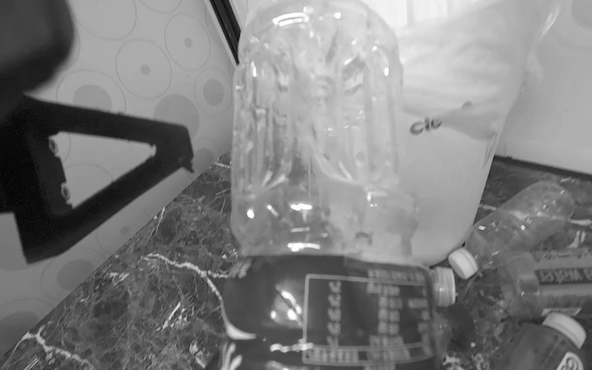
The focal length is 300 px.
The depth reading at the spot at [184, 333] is 17 in.
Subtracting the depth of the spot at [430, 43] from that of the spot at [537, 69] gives 3 in.
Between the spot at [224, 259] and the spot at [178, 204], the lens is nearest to the spot at [224, 259].
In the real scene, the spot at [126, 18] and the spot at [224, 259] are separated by 18 in, point to point.
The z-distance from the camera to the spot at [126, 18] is 23 in.
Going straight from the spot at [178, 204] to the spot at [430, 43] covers 23 in.
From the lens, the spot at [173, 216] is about 25 in away.
